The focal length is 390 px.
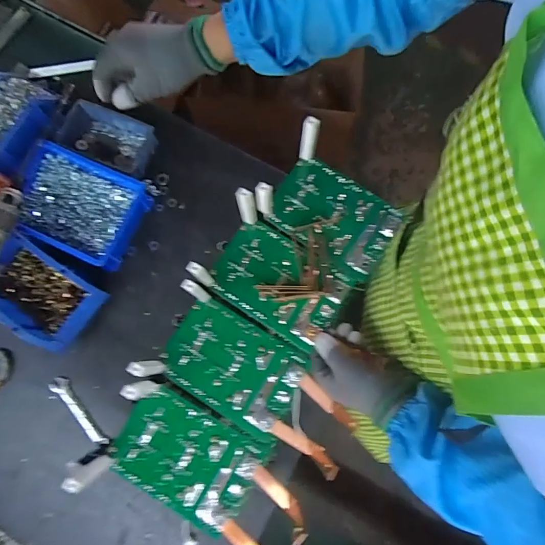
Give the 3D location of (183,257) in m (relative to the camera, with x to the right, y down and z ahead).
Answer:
(-0.149, -0.024, 0.653)

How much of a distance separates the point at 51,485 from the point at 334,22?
2.303 feet

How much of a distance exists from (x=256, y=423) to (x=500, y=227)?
0.367 meters

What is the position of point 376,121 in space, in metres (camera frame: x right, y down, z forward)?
(0.391, -0.566, 1.464)

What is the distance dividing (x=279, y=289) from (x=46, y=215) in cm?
41.4

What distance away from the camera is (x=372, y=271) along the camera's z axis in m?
0.518

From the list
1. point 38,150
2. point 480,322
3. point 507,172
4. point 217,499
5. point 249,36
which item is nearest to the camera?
point 507,172

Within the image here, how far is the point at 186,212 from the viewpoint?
670mm

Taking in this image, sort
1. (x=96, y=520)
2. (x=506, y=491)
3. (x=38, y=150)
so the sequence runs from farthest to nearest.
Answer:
(x=38, y=150) > (x=96, y=520) > (x=506, y=491)

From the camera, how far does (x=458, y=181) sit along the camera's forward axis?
0.233 m

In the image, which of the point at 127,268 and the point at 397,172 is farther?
the point at 397,172

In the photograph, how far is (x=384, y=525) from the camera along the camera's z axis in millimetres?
1201

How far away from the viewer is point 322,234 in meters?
0.519

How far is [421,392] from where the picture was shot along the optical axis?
0.407 m

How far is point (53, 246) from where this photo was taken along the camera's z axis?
0.596 meters

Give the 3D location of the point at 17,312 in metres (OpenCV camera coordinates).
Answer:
(-0.383, 0.060, 0.585)

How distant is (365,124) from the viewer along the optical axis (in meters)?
1.460

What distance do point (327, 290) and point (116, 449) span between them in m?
0.325

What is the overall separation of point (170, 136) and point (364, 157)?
0.942 metres

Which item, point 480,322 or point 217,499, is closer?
point 480,322

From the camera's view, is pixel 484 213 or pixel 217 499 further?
pixel 217 499

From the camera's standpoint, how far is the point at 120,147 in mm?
678

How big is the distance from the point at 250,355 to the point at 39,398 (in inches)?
14.41
